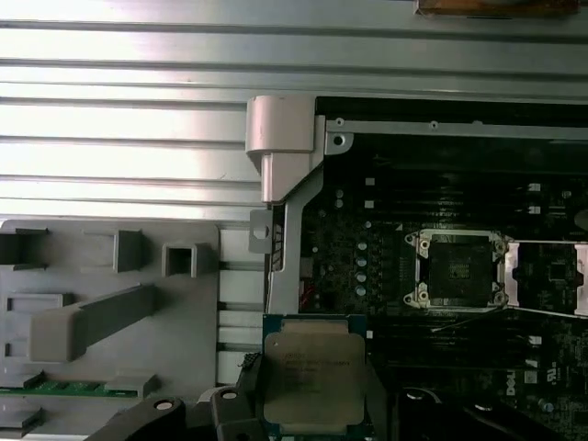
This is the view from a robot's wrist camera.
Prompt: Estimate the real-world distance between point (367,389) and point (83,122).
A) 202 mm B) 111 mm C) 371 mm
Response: C)

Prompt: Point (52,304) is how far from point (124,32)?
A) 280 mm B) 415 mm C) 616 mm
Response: A)

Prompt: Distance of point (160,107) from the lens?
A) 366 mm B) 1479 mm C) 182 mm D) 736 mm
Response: A)

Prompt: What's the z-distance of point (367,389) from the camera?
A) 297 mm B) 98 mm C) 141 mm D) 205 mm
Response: C)

